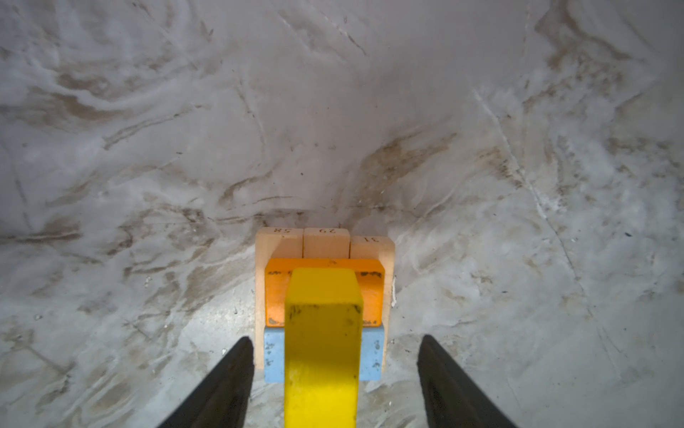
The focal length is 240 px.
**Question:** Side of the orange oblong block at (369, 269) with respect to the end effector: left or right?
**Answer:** I'd say right.

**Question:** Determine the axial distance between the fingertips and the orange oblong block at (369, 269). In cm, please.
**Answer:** 3.1cm ahead.

